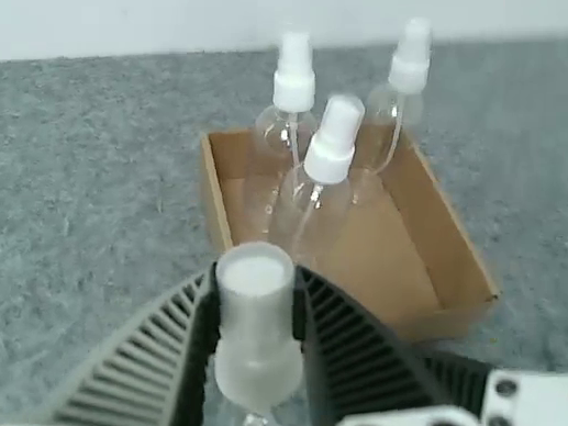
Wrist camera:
How far back is the spot at pixel <193, 243> relative to the spot at pixel <243, 373>, as seen by the camera? Use cm. Roughly is fine. Use a full sentence. -> Compared with the spot at pixel <243, 373>, the spot at pixel <193, 243> is farther from the lens by 17 cm.
How far back is the spot at pixel <538, 188> relative to the spot at pixel <422, 344>, as seen by the camera? Use cm. Roughly is fine. Use a full sentence. -> Compared with the spot at pixel <422, 344>, the spot at pixel <538, 188> is farther from the lens by 6 cm.
How far back is the spot at pixel <119, 217> relative to the spot at pixel <25, 347>, as seen by the camera? Use cm. Roughly is fine. Use a full sentence. -> Compared with the spot at pixel <25, 347>, the spot at pixel <119, 217> is farther from the lens by 4 cm.
Estimate depth: the spot at pixel <137, 176>. Use cm. Roughly is fine. Use a full sentence. -> In this image, the depth of the spot at pixel <137, 176> is roughly 32 cm.
Find the distance between the spot at pixel <137, 176> and the spot at pixel <422, 344>. Use cm. Roughly is fine. Use a full sentence. -> The spot at pixel <137, 176> and the spot at pixel <422, 344> sit about 20 cm from each other.
